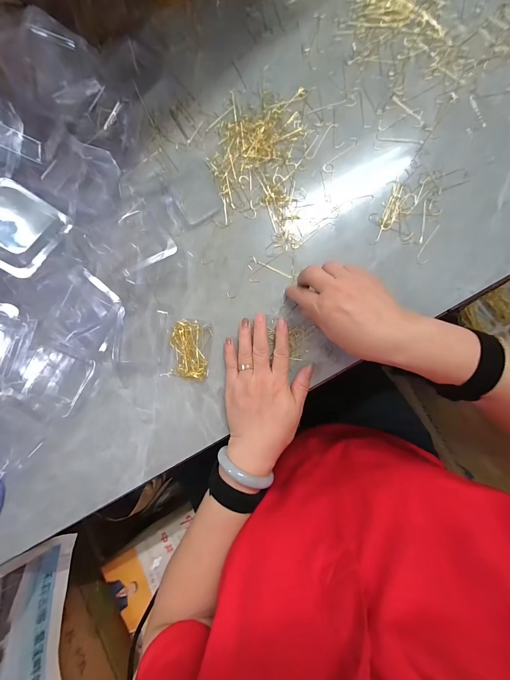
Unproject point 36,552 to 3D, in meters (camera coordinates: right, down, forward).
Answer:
(-0.320, 0.311, 0.406)

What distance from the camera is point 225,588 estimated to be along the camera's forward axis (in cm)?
23.0

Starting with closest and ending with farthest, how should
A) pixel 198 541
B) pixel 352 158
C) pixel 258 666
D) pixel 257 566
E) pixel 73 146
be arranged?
pixel 258 666
pixel 257 566
pixel 198 541
pixel 73 146
pixel 352 158

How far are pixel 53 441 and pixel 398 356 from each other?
414 millimetres

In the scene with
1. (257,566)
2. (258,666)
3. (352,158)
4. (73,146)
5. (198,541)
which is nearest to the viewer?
(258,666)

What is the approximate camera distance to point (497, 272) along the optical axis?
13.70 inches

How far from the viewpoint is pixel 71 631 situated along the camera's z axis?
0.516 metres

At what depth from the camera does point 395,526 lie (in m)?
0.209

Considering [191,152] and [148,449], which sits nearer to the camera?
[148,449]

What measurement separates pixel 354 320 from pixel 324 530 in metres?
0.187

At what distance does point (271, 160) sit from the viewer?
1.252 ft

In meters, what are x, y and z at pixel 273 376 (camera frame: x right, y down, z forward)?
(0.022, 0.042, 0.320)

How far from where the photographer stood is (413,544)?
0.642 ft

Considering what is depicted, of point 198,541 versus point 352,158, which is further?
point 352,158

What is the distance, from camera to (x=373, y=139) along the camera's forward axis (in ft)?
1.255

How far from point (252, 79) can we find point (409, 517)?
564 millimetres

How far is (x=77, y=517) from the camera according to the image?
343 millimetres

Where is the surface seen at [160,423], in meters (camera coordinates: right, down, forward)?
(-0.119, 0.105, 0.349)

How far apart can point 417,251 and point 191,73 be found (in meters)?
0.416

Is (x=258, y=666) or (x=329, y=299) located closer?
(x=258, y=666)

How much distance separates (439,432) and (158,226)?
745mm

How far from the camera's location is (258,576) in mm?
228

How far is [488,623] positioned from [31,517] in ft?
1.475
